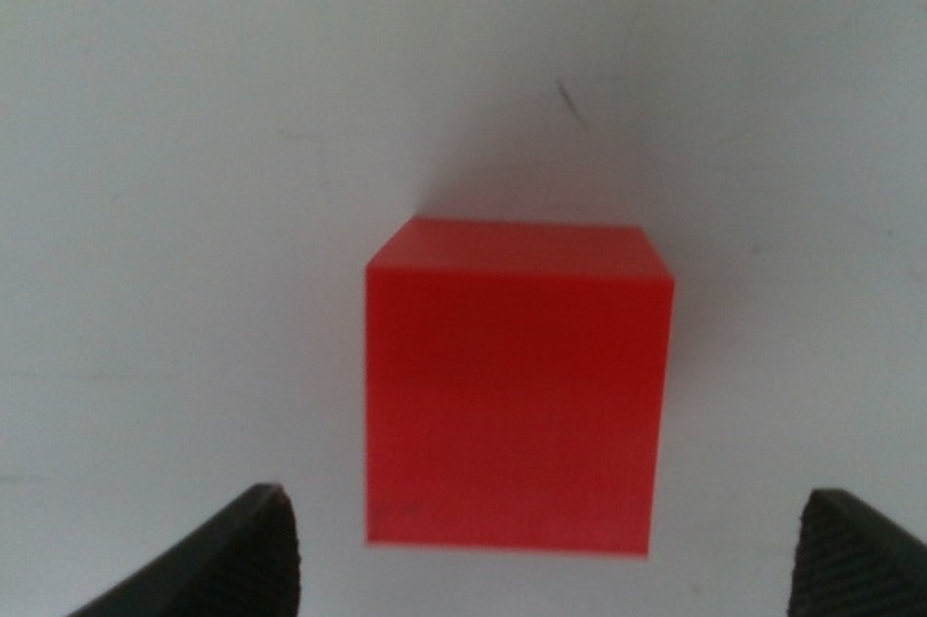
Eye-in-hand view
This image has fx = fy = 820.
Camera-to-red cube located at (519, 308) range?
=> 13.6 centimeters.
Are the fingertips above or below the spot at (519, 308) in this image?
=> Below.
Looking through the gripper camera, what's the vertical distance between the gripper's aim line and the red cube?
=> 2.6 centimeters up.
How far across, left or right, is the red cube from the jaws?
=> 0.4 centimeters to the left.
